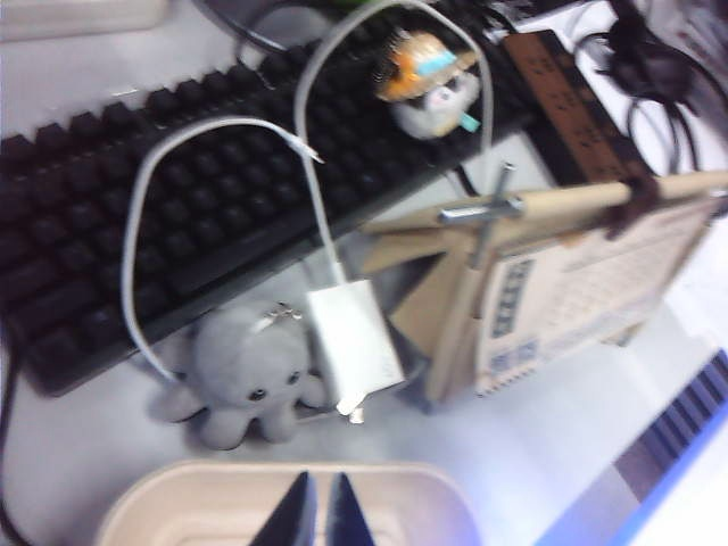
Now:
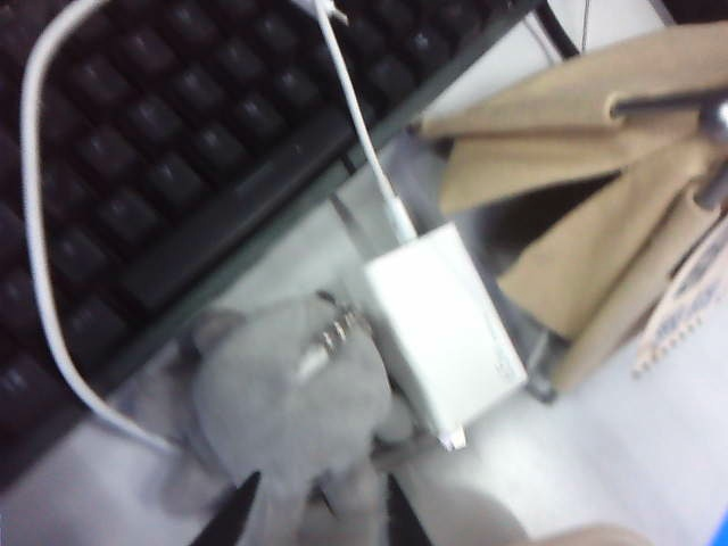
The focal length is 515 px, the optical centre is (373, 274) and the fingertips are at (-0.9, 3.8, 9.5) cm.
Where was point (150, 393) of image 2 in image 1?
[169, 343]
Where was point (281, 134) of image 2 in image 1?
[274, 216]
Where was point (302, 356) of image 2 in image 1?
[256, 320]
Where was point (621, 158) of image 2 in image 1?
[445, 244]
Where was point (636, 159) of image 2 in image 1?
[451, 245]
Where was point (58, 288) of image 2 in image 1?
[135, 274]
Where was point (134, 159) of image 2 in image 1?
[188, 217]
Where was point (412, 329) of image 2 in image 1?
[331, 334]
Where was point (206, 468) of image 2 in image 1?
[193, 389]
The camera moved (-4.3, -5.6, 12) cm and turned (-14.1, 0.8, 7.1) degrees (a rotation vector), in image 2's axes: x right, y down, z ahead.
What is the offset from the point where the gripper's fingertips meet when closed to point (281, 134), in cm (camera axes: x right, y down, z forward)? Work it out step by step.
Same point in image 1: (274, 216)
Lens distortion: small
Corrected for the turn = (274, 216) rotated by (14.1, -0.8, -7.1) degrees = (246, 96)
Disparity in y = 96 - 134 = -38 px
Pixels from centre = 96 - 274 = -178 px
Depth = (focal length · move down - pixels from centre · move ahead) / disparity = (515 · (-5.6) - (-178) · 12) / (-38) = (-2884 - (-2136)) / (-38) = -748 / (-38) = 19.7 cm
Right of the camera = (x - centre x) · depth / focal length = (281 - 373) · 19.7 / 515 = -3.5 cm
Down from the camera = (y - centre y) · depth / focal length = (134 - 274) · 19.7 / 515 = -5.4 cm
From the fingertips = (right, down, depth) - fingertips = (-3.5, -5.4, 19.7) - (-0.9, 3.8, 9.5) = (-2.6, -9.2, 10.2) cm
Between the fingers? no
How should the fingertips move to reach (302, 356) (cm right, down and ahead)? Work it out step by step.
Same point in image 1: (256, 320)
Lens distortion: small
Corrected for the turn = (256, 320) rotated by (14.1, -0.8, -7.1) degrees = (247, 208)
Disparity in y = 208 - 356 = -148 px
Pixels from centre = 208 - 274 = -66 px
Depth = (focal length · move down - pixels from centre · move ahead) / disparity = (515 · (-5.6) - (-66) · 12) / (-148) = (-2884 - (-792)) / (-148) = -2092 / (-148) = 14.1 cm
Right of the camera = (x - centre x) · depth / focal length = (302 - 373) · 14.1 / 515 = -1.9 cm
Down from the camera = (y - centre y) · depth / focal length = (356 - 274) · 14.1 / 515 = 2.2 cm
From the fingertips = (right, down, depth) - fingertips = (-1.9, 2.2, 14.1) - (-0.9, 3.8, 9.5) = (-1.0, -1.6, 4.6) cm
Between the fingers? no
